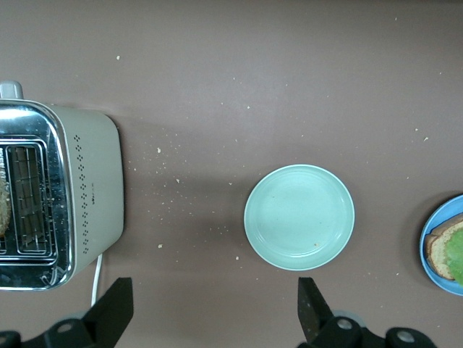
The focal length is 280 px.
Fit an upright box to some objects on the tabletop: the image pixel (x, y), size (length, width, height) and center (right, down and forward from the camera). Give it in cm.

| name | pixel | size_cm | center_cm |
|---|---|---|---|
| blue plate | [297, 217] | [19.4, 19.2, 1.8] | [12.3, 8.1, 51.5] |

